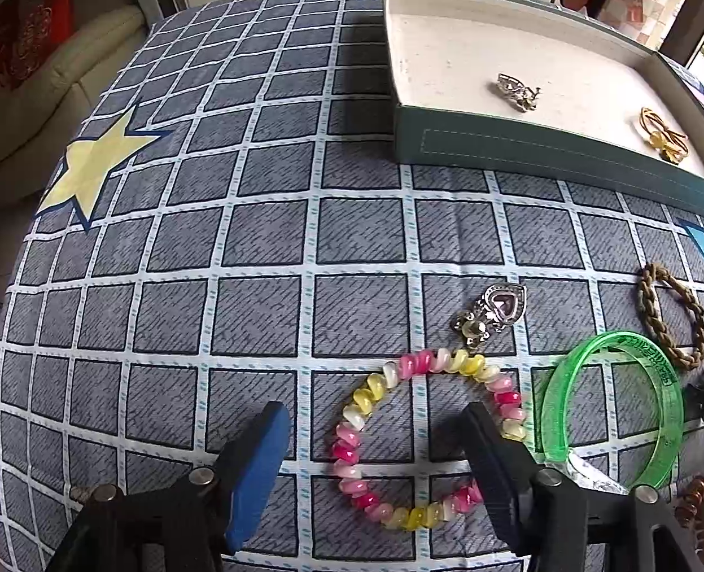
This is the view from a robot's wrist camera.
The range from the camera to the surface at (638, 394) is 111 millimetres.
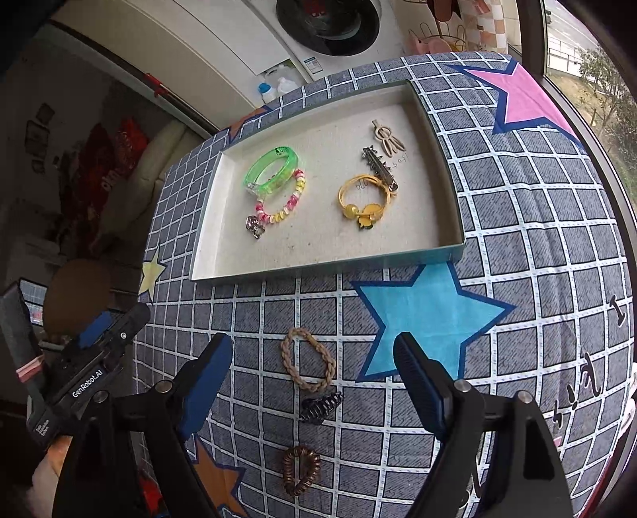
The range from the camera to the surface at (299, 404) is 203 millimetres.
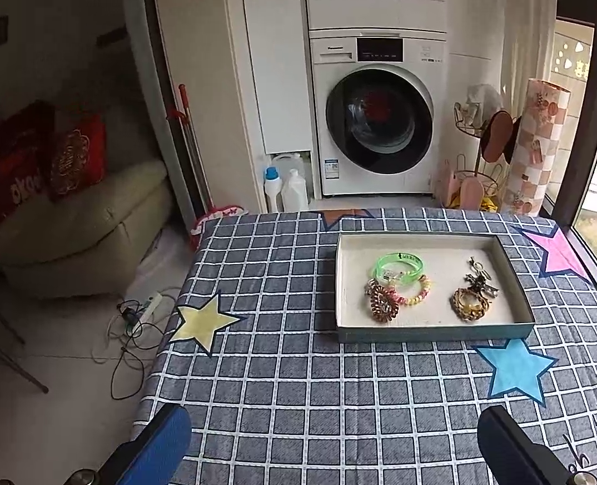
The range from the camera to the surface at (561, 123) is 905 millimetres.
